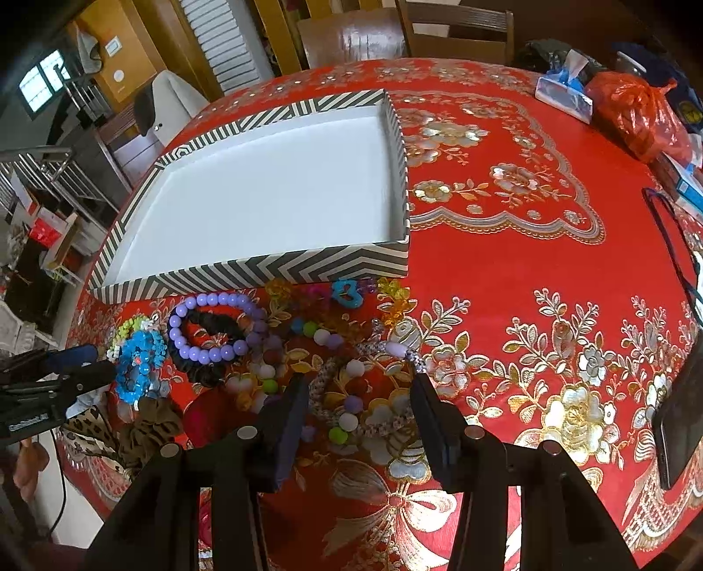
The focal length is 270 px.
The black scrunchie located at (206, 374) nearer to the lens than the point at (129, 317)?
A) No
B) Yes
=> B) Yes
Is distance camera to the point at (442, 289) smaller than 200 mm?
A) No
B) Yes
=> B) Yes
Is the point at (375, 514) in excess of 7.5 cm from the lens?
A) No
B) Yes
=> B) Yes
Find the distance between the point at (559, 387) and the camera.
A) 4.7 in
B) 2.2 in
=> A) 4.7 in
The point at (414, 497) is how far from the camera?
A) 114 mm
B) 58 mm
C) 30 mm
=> A) 114 mm
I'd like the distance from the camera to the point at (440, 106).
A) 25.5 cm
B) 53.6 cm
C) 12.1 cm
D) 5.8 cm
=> A) 25.5 cm
